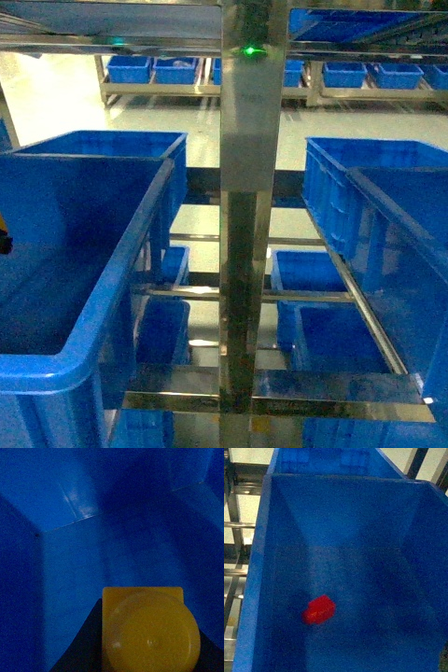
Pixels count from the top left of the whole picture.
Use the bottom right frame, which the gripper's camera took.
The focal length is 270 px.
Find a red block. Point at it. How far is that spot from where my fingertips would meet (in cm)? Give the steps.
Where the fingertips would meet: at (325, 645), depth ≈ 10.1 cm
Red block: at (318, 609), depth ≈ 46.4 cm
Forward = object depth − fingertip depth = 46.4 − 10.1 = 36.3 cm
Right of the fingertips ≈ 2.0 cm
Down from the fingertips ≈ 2.1 cm
Total distance = √(forward² + right² + down²) = √(36.3² + 2.0² + 2.1²) = 36.4 cm
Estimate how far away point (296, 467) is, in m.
0.936
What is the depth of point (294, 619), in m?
0.489
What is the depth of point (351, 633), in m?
0.473
